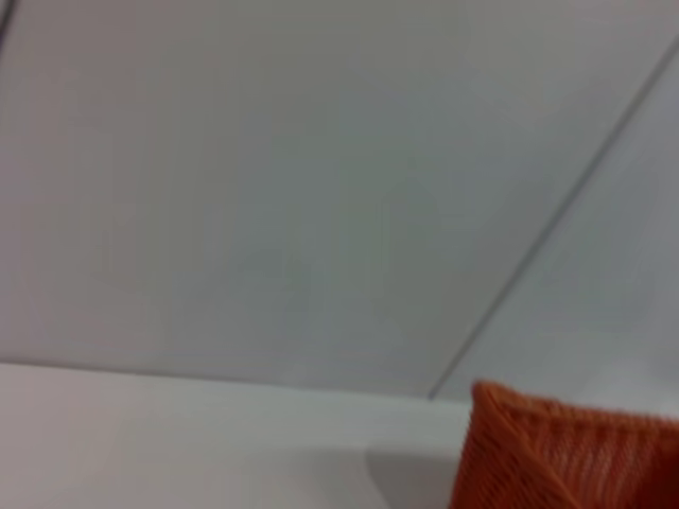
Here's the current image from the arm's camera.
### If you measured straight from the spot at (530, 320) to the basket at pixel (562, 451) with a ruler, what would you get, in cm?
13.3

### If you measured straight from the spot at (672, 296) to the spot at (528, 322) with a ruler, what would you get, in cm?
18.1

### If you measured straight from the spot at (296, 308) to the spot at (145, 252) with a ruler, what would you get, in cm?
11.6

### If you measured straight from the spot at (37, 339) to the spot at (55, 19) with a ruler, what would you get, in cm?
18.0

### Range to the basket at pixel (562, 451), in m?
0.466

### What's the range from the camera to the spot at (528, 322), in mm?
570

